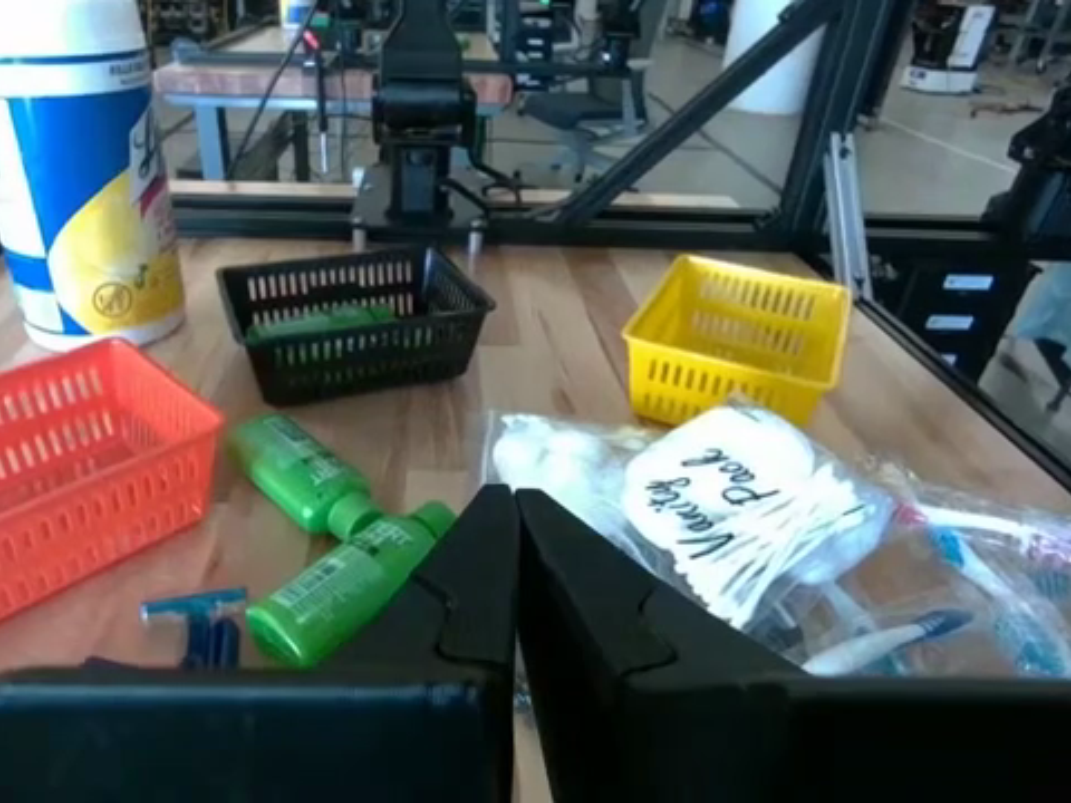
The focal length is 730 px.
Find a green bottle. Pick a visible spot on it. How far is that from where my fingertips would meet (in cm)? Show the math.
Where the fingertips would meet: at (514, 534), depth: about 11.0 cm
Green bottle: at (315, 487), depth: about 34.1 cm
Ahead = object depth - fingertip depth = 34.1 - 11.0 = 23.1 cm
Right of the fingertips: about -7.2 cm
Down from the fingertips: about 1.8 cm
Distance = sqrt(ahead^2 + right^2 + down^2) = sqrt(23.1^2 + (-7.2)^2 + 1.8^2) = 24.3 cm
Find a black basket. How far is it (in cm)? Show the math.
Position in the image: (413, 349)
Edge pixels: (236, 338), (488, 310)
Size in pixels = sqrt((488 - 236)^2 + (338 - 310)^2) = 254 px
Physical size: about 15.1 cm
Depth = focal length * physical size / size in pixels = 730 * 15.1 / 254 = 43.4 cm
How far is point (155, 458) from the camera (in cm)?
30.8
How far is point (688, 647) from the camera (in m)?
0.062
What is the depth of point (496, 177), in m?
0.733
